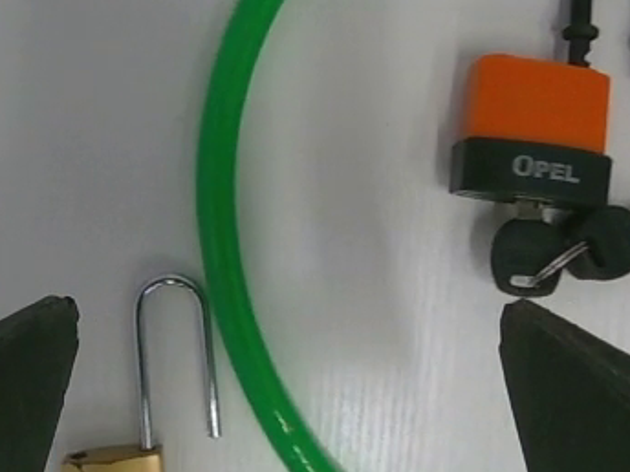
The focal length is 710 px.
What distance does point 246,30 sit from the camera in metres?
0.21

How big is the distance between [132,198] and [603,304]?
6.10 inches

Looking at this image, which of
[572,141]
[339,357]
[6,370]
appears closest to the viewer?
[6,370]

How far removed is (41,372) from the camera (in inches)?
5.12

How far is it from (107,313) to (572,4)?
0.17 meters

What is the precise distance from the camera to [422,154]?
0.741 ft

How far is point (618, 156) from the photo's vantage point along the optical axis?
231mm

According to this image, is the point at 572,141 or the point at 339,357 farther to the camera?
the point at 339,357

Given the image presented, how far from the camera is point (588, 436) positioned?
10.7 cm

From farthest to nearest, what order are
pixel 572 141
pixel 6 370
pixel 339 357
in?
pixel 339 357 > pixel 572 141 > pixel 6 370

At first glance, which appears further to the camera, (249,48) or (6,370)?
(249,48)

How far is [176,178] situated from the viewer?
22.1 cm

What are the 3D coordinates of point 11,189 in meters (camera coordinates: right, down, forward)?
(-0.093, -0.014, 0.217)

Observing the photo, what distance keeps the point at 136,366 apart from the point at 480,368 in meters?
0.11

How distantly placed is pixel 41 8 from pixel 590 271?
0.615 ft

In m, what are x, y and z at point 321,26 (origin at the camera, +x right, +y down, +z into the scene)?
(0.002, -0.065, 0.221)

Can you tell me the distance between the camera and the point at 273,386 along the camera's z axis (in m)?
0.22

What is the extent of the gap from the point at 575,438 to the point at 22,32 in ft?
0.63

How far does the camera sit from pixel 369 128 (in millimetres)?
224

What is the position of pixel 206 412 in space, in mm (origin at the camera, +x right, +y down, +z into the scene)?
(-35, 56, 225)

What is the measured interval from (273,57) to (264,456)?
126 mm

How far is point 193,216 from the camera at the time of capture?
0.727 ft
